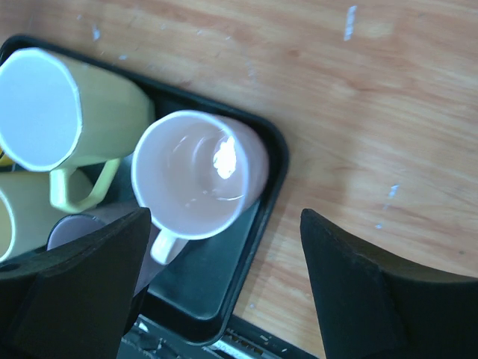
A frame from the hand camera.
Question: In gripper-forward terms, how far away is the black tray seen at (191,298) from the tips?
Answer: 0.9 in

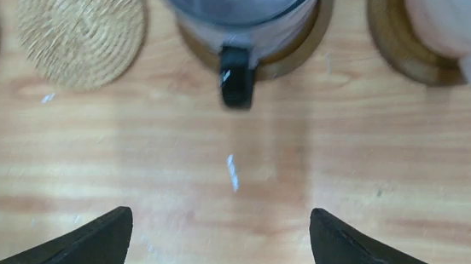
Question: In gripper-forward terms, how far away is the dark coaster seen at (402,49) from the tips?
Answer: 4.8 in

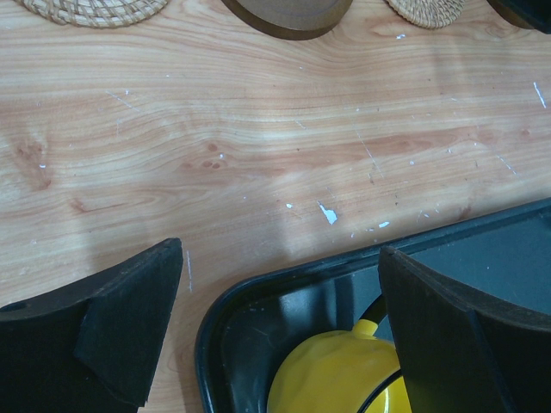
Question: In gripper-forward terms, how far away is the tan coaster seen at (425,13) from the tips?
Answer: 8.3 in

